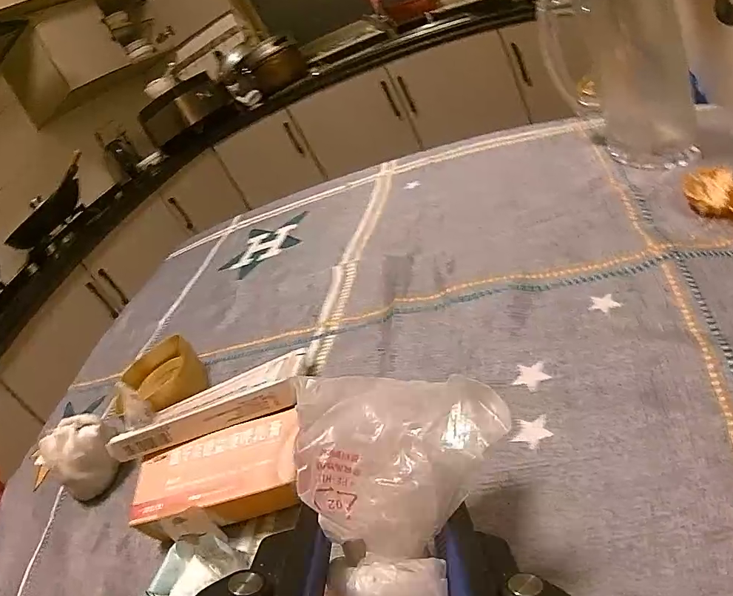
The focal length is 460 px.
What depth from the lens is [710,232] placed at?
0.683 feet

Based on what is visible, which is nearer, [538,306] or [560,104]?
[538,306]

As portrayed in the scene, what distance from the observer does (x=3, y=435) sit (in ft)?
2.421

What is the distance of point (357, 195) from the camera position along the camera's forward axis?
458 mm

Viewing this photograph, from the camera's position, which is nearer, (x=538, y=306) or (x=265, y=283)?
(x=538, y=306)

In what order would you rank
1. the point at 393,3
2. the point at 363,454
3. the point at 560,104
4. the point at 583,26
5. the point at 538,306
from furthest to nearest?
1. the point at 393,3
2. the point at 560,104
3. the point at 583,26
4. the point at 538,306
5. the point at 363,454

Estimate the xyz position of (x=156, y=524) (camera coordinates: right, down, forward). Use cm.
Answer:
(-10.4, 10.5, 18.3)

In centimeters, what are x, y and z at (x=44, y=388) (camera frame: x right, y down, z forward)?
(-77.4, 17.7, 87.2)

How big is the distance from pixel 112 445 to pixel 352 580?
0.188 m

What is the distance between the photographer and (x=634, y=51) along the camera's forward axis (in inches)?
9.91

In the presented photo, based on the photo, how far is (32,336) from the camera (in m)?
0.874

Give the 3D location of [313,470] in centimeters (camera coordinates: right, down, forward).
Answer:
(-1.3, 4.1, 10.2)

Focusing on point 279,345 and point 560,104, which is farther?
point 560,104

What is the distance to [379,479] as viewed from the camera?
0.097m

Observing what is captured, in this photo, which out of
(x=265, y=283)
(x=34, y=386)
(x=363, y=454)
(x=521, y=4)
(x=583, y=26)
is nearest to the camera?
(x=363, y=454)

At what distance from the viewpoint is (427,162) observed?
453mm

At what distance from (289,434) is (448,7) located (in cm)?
190.2

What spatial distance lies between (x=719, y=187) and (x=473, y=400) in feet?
0.797

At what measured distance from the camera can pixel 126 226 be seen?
3.970 feet

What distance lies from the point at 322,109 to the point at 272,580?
154.0 cm

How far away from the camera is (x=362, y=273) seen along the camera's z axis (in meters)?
0.322

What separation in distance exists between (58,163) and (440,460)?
1995mm

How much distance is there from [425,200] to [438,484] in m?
0.313
